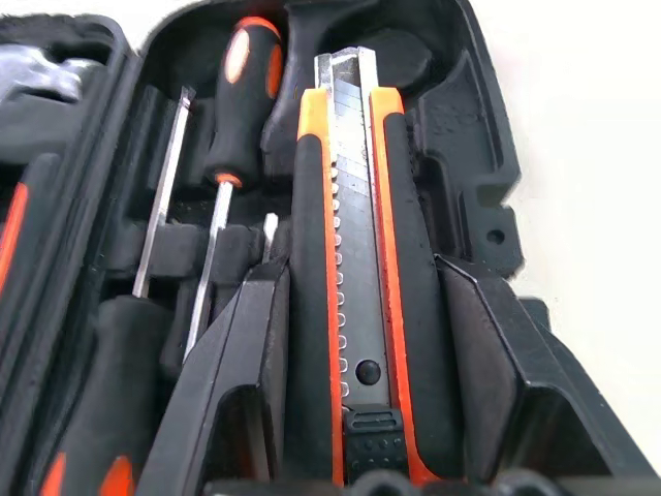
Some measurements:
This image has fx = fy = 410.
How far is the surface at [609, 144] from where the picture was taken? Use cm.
15.3 centimeters
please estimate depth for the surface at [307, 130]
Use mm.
104 millimeters
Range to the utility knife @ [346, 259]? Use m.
0.092 meters
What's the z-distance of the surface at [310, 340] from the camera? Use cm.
7.9 centimeters
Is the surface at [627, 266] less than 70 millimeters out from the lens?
nope
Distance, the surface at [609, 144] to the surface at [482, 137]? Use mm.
60 millimeters
